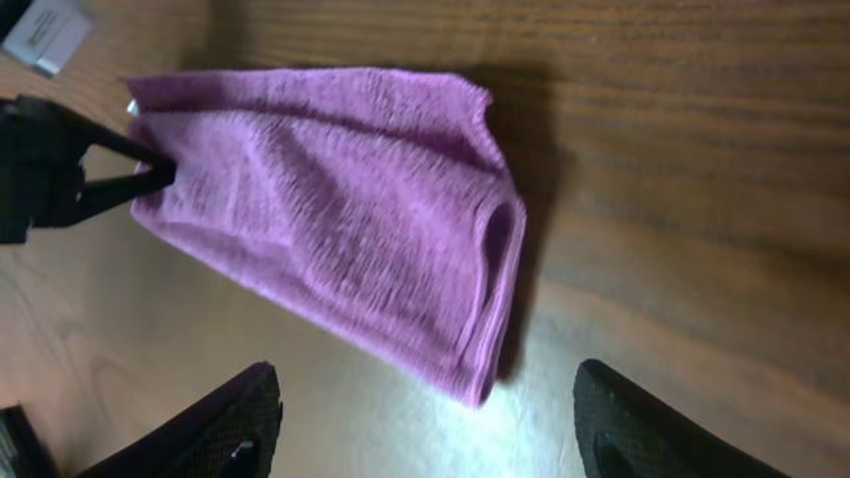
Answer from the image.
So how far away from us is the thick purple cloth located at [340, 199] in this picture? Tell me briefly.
Roughly 19.9 centimeters.
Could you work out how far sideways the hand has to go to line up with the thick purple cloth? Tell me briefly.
From here, 3.8 centimeters to the left.
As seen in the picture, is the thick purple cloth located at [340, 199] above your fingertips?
Yes.
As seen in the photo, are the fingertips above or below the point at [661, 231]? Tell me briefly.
In the photo, the fingertips are below the point at [661, 231].
